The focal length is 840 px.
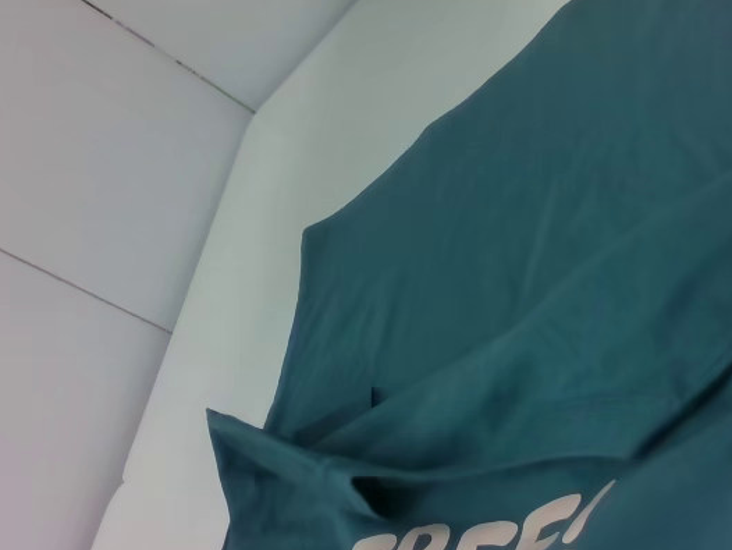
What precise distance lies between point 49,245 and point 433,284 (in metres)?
0.600

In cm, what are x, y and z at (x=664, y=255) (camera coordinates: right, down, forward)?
(13.2, -0.9, 37.0)

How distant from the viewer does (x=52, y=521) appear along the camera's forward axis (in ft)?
2.889

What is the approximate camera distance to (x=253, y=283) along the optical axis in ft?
2.821

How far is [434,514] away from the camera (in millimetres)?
410

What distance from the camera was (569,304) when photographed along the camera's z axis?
0.408 m

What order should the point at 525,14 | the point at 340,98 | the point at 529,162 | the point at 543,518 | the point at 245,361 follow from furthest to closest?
the point at 340,98
the point at 245,361
the point at 525,14
the point at 529,162
the point at 543,518

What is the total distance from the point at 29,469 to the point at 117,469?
91 mm

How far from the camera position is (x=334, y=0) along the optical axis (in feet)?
3.520

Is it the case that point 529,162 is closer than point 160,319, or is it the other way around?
point 529,162

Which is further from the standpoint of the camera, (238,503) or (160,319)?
(160,319)

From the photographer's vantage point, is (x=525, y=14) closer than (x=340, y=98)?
Yes

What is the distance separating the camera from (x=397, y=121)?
743mm

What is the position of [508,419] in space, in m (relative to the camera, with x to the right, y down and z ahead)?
(0.069, 0.070, 0.403)

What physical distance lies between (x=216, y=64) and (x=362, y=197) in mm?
550

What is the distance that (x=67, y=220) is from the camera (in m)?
1.006

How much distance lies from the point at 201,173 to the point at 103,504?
454 mm

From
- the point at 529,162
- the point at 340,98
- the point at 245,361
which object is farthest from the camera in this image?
the point at 340,98

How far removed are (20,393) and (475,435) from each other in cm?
64.2

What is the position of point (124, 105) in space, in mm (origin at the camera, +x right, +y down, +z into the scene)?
(-312, -220, 1113)

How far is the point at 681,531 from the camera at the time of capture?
0.934ft

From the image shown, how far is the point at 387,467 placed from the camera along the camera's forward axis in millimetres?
463

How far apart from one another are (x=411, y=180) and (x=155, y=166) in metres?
0.557
